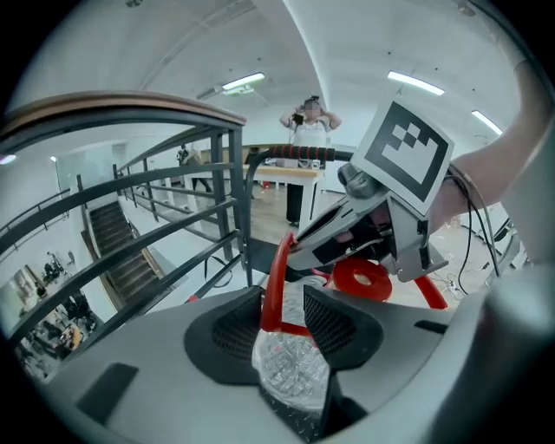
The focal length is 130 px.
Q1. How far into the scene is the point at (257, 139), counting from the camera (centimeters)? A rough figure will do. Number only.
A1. 411

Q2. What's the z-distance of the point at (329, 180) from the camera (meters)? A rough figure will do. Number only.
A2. 3.85

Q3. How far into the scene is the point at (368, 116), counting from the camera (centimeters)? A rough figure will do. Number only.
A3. 260

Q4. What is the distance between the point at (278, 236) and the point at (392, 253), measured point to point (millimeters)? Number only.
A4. 1424

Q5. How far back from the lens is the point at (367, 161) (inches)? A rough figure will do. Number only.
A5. 3

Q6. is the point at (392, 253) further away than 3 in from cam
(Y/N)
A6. Y

